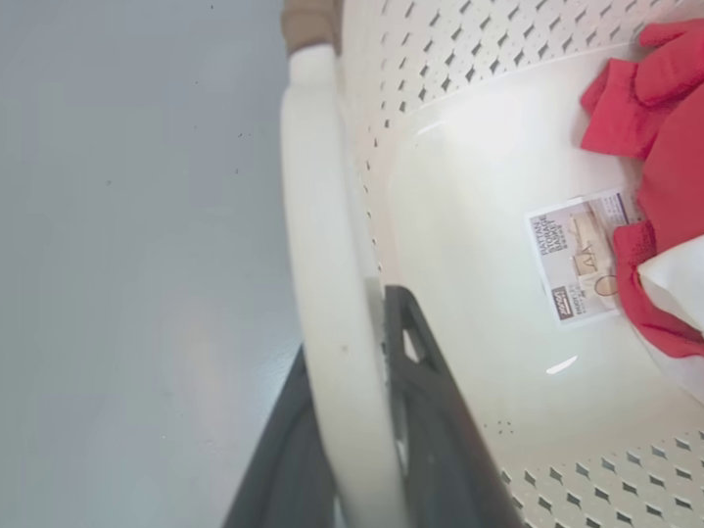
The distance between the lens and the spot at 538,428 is 20 cm.
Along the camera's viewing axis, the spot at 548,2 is 16 cm out.
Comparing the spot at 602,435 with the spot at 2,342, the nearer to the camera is the spot at 602,435.
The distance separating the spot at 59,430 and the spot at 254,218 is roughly 23 cm.
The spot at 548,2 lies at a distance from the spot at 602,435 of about 18 cm.
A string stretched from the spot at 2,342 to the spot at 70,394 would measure 7 cm.
